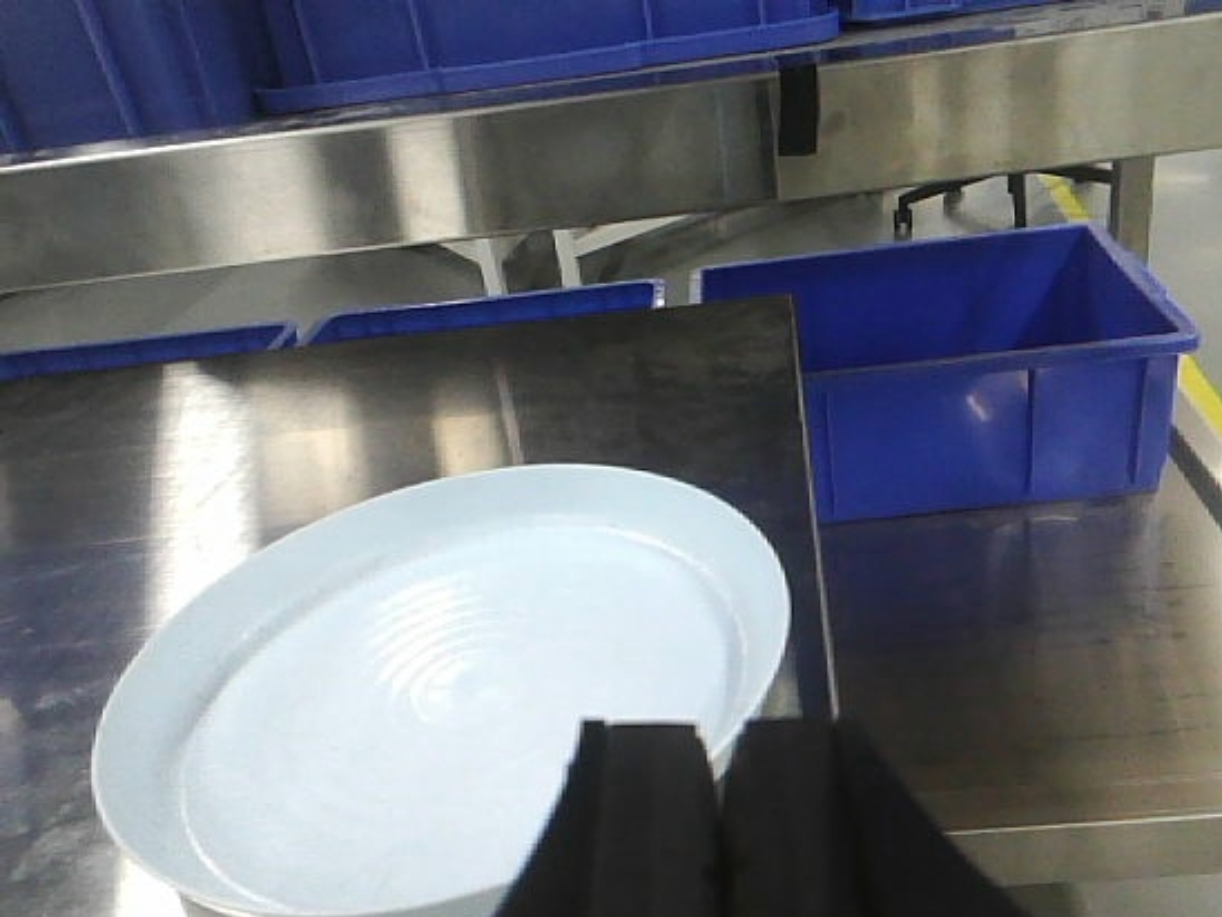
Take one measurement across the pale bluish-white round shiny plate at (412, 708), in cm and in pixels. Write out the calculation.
Actual span ≈ 17.9 cm
Edges: (162, 878), (718, 503)
Span in pixels = √((718 − 162)² + (878 − 503)²) = 671 px
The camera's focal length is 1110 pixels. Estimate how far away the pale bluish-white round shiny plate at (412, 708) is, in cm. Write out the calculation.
Depth = focal length × actual span / span in pixels = 1110 × 17.9 / 671 = 29.6 cm
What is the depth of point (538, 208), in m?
0.54
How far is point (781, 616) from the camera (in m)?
0.30
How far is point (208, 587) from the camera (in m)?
0.34
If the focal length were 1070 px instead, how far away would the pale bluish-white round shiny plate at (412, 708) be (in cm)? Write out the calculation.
Depth = focal length × actual span / span in pixels = 1070 × 17.9 / 671 = 28.5 cm
